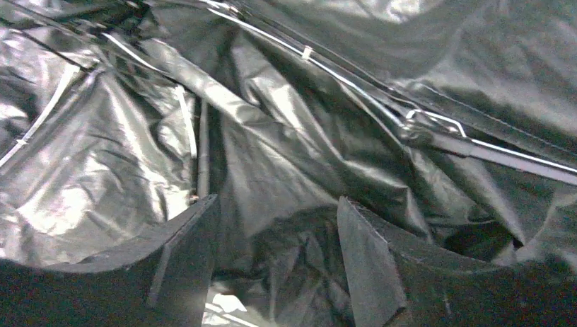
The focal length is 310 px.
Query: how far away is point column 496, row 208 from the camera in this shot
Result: Roughly 0.109 m from the viewpoint.
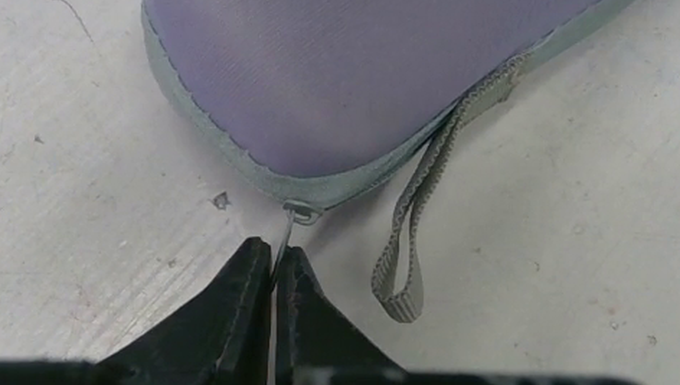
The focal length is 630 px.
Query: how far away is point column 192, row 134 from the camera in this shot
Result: Roughly 0.169 m from the viewpoint.
